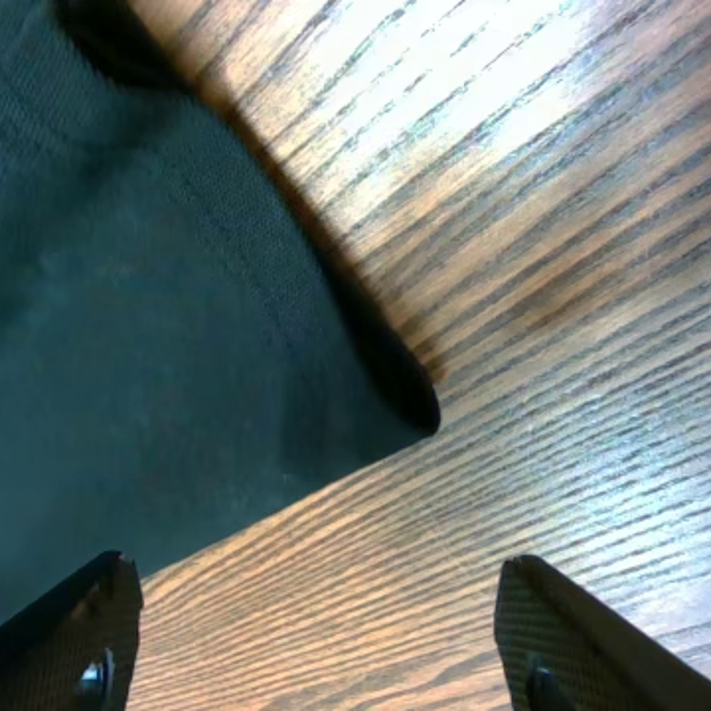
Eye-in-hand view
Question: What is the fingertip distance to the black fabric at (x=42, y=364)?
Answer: 106 millimetres

